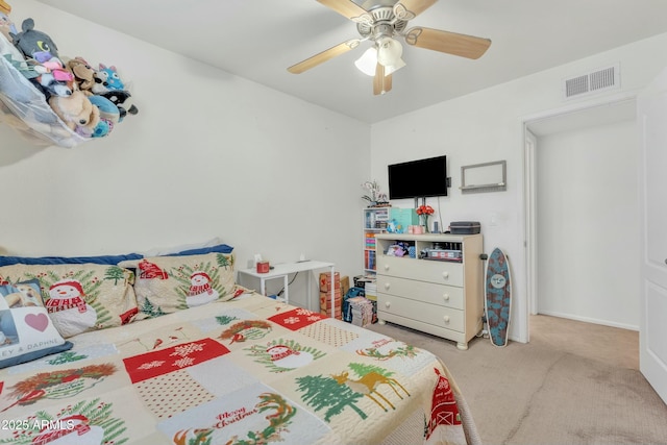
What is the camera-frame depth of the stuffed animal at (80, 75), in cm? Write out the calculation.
Edges: (72, 58), (91, 93)
Physical size across the line of sight: about 20.2 cm
Size in pixels = sqrt((91 - 72)^2 + (93 - 58)^2) = 40 px
Focal length: about 290 px
Depth = focal length * physical size / size in pixels = 290 * 20.2 / 40 = 146.4 cm
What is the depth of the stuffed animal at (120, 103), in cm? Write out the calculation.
Edges: (107, 92), (121, 121)
Physical size across the line of sight: about 18.5 cm
Size in pixels = sqrt((121 - 107)^2 + (121 - 92)^2) = 32 px
Depth = focal length * physical size / size in pixels = 290 * 18.5 / 32 = 167.7 cm
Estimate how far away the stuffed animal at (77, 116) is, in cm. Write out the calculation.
Edges: (52, 96), (88, 136)
Physical size across the line of sight: about 24.3 cm
Size in pixels = sqrt((88 - 52)^2 + (136 - 96)^2) = 54 px
Depth = focal length * physical size / size in pixels = 290 * 24.3 / 54 = 130.5 cm
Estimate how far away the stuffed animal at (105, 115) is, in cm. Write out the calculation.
Edges: (97, 94), (97, 138)
Physical size across the line of sight: about 23.2 cm
Size in pixels = 138 - 94 = 44 px
Depth = focal length * physical size / size in pixels = 290 * 23.2 / 44 = 152.9 cm
